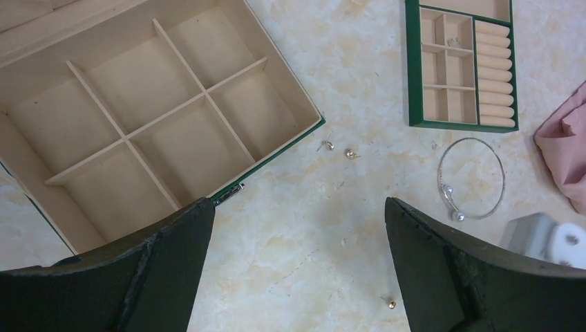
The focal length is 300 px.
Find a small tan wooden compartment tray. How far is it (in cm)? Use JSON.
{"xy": [155, 103], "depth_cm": 29.1}
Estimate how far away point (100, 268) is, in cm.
6.7
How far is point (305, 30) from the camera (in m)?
0.345
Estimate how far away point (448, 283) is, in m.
0.086
